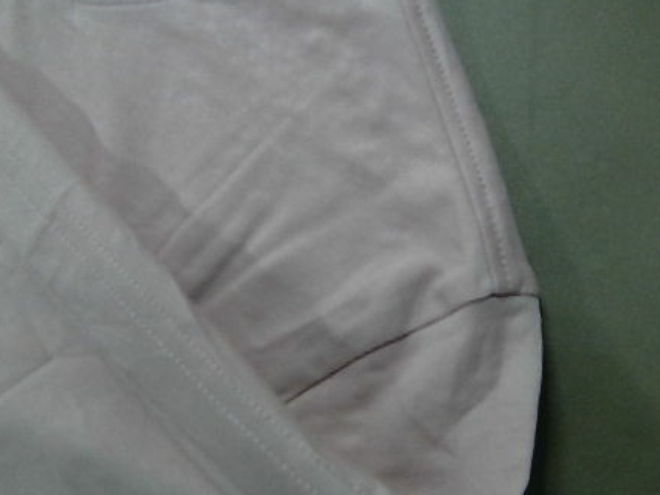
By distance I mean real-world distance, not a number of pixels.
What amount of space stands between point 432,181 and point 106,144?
0.333ft

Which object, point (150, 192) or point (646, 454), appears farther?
point (150, 192)

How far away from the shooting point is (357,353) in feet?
0.650

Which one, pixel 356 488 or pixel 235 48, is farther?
pixel 235 48

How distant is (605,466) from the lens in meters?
0.186

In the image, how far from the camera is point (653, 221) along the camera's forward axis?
191 mm

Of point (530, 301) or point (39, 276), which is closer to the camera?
point (530, 301)

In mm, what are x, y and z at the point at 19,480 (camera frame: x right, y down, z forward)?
(-91, 68, 213)

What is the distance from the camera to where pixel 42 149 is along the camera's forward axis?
221mm

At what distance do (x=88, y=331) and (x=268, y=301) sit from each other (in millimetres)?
54

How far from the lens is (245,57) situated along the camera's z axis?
21.5cm

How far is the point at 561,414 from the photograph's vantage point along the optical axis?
7.47 inches

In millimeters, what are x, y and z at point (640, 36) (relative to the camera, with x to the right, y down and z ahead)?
(89, -60, 197)

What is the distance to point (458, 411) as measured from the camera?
0.192 meters

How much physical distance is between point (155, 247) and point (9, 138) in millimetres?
59

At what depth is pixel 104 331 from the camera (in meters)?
0.208

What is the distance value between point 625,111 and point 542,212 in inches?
1.46

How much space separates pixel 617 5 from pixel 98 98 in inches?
6.25

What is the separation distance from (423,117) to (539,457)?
99 millimetres

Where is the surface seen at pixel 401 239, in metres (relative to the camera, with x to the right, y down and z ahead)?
(0.020, -0.002, 0.198)

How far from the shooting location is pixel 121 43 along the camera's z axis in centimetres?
22.4
